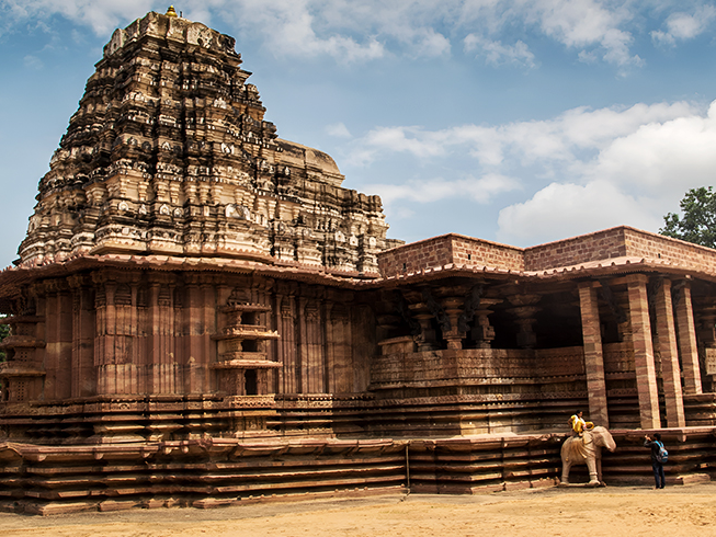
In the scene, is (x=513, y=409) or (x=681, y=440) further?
(x=513, y=409)

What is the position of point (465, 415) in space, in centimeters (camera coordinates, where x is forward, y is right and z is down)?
(1604, 224, 308)

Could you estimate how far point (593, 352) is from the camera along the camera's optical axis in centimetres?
1603

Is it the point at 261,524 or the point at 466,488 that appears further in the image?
the point at 466,488

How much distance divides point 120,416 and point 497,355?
796 centimetres

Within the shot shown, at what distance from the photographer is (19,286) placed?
18.0 meters

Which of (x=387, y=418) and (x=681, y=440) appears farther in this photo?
(x=387, y=418)

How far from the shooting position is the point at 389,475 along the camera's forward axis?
47.4ft

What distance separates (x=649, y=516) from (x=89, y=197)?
48.6 ft

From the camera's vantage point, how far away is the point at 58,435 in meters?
16.2

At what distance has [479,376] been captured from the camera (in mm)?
16467

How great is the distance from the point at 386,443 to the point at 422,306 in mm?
3828

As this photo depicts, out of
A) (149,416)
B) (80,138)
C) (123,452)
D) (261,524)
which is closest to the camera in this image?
(261,524)

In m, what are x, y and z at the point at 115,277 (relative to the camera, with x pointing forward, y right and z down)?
(16.02, -4.94, 0.19)

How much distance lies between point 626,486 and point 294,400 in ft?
23.9

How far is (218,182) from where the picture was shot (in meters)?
19.4

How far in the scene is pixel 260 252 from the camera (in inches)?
723

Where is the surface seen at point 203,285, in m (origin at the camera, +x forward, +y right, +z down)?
(16.72, -3.30, 0.36)

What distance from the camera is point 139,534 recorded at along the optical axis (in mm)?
10404

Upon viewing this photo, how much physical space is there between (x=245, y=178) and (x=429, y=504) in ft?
34.4

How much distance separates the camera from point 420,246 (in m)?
17.9

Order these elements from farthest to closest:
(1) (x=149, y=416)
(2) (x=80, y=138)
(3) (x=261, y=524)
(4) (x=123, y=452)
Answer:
(2) (x=80, y=138) → (1) (x=149, y=416) → (4) (x=123, y=452) → (3) (x=261, y=524)

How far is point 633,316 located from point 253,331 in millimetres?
7903
